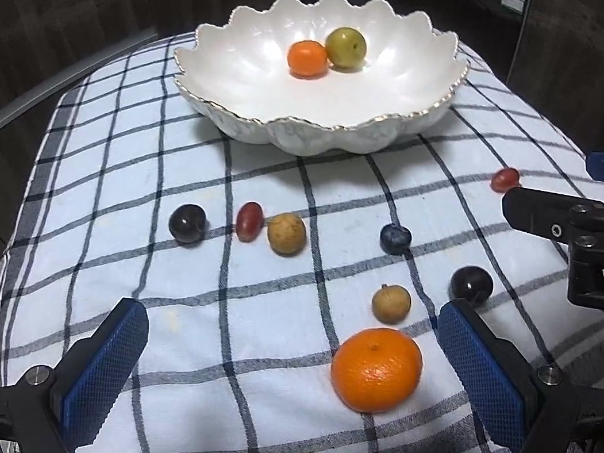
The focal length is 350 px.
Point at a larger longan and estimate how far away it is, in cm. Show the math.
Location: (287, 234)
Opposite edges: (285, 213), (288, 256)
Apparent size = sqrt((288 - 285)^2 + (256 - 213)^2) = 43 px
True size ≈ 2.8 cm
Distance from the camera = focal length * true size / apparent size = 350 * 2.8 / 43 = 22.8 cm
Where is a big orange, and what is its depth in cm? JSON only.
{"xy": [376, 369], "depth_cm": 14.9}
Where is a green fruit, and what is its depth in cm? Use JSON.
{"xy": [346, 47], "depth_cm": 35.7}
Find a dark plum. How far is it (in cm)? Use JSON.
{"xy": [471, 284], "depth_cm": 18.9}
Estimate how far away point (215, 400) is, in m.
0.170
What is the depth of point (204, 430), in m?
0.157
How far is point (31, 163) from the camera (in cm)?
64.3
